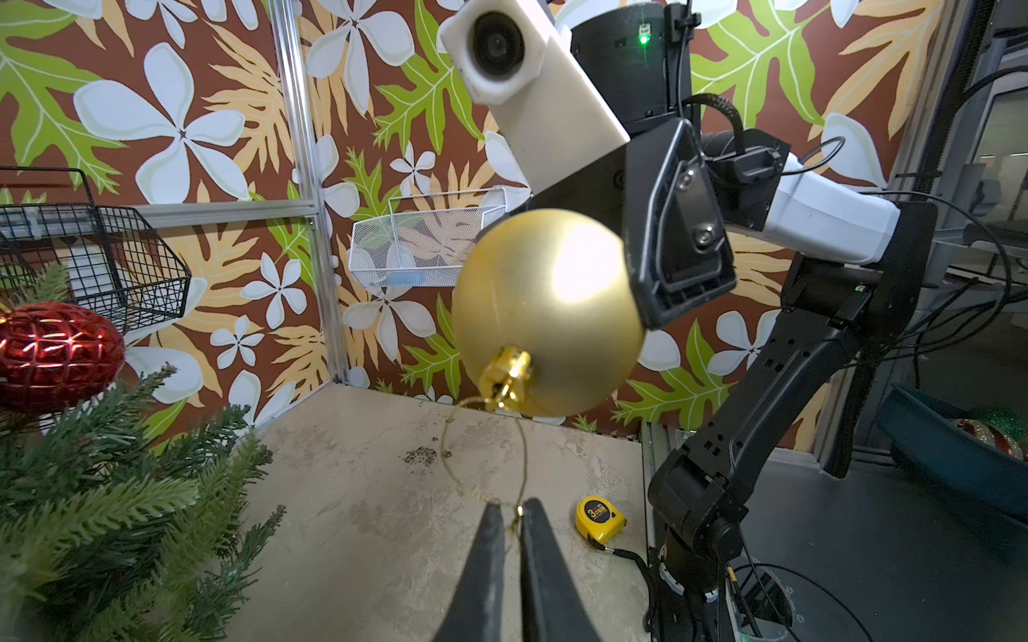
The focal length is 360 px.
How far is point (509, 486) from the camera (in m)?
0.566
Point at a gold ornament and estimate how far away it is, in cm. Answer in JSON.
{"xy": [549, 311], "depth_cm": 8.4}
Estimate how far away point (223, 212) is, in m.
0.616
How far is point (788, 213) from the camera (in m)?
0.257
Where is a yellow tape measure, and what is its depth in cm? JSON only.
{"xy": [597, 517], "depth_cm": 48.4}
